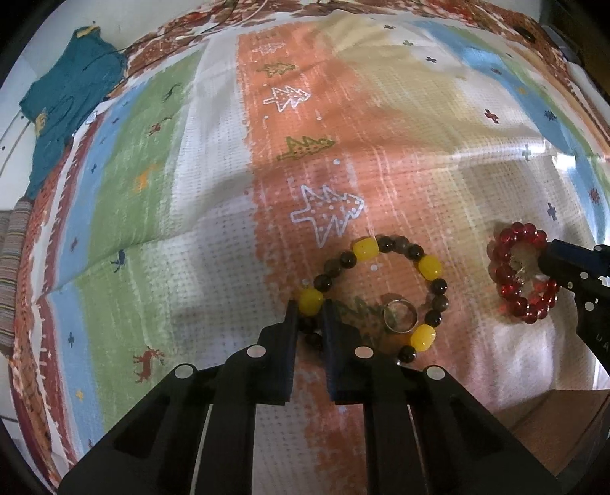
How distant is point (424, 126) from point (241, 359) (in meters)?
0.187

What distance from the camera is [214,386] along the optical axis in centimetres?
6.1

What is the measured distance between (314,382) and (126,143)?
0.306 metres

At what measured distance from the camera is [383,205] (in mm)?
130

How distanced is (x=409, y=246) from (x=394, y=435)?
0.330 ft

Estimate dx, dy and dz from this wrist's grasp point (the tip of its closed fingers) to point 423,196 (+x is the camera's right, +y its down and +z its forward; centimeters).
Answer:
(7.1, -6.9, 0.0)

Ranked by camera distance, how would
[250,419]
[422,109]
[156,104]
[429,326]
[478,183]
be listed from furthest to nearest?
[156,104] > [422,109] > [478,183] > [429,326] > [250,419]

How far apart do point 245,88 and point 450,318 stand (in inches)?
10.08

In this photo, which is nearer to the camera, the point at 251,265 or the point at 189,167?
the point at 251,265

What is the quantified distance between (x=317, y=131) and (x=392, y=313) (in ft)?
0.445

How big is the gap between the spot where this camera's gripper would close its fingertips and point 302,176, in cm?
7.8

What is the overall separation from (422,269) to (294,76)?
21.1 centimetres

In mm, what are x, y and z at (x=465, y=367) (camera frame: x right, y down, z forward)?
(87, 65, 98)

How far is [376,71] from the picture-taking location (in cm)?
17.8

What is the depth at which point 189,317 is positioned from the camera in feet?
0.388

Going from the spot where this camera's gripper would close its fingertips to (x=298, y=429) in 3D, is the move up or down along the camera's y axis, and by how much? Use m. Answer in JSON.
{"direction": "down", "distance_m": 0.055}

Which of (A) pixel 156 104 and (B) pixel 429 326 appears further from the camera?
(A) pixel 156 104

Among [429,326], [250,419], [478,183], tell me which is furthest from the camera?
[478,183]

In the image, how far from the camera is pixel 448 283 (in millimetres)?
114

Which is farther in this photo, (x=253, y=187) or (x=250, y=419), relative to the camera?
(x=253, y=187)

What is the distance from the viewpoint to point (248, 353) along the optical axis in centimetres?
7.3

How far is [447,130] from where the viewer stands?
5.51 inches

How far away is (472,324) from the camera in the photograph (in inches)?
4.12

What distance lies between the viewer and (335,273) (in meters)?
0.121

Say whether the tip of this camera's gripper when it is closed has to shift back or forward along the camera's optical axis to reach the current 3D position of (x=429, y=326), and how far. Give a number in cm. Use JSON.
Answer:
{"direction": "back", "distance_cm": 2.6}

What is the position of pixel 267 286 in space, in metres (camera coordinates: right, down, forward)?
(-0.022, 0.019, 0.122)

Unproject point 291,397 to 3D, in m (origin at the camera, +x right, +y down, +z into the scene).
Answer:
(-0.008, 0.073, 0.100)
